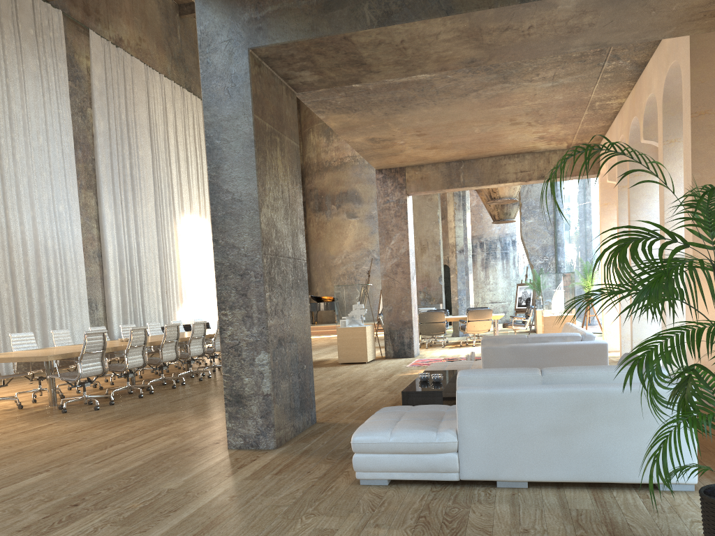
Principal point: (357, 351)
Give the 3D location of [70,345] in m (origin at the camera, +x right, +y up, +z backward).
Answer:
(-4.60, 0.08, -9.83)

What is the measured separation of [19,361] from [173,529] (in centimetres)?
525

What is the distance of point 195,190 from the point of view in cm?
2111

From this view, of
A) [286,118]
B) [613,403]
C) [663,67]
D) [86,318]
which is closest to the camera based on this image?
[613,403]

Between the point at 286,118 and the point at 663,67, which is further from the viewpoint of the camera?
the point at 663,67

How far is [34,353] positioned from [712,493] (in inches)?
314

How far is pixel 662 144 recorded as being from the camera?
6.82 m

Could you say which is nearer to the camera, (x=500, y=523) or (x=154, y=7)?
(x=500, y=523)

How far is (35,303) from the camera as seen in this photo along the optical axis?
13.9 meters

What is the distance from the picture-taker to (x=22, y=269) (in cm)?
1350

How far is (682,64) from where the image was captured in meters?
5.94

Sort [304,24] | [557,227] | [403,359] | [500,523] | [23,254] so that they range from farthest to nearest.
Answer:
1. [557,227]
2. [23,254]
3. [403,359]
4. [304,24]
5. [500,523]

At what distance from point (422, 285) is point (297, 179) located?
13.7 m

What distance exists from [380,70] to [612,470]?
3.97 meters

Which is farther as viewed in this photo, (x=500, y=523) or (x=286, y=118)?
(x=286, y=118)

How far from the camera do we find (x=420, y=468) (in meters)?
3.89

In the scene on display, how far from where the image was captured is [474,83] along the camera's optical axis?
7.70 meters

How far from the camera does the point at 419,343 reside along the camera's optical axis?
1505 cm

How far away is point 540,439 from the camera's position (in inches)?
146

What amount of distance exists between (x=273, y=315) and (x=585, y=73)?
5274mm

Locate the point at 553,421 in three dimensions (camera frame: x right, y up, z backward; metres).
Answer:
(1.17, -0.42, -3.67)

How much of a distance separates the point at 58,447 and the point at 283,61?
4.03 metres

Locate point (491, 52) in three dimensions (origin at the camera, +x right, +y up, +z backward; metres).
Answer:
(1.15, 2.56, -5.26)
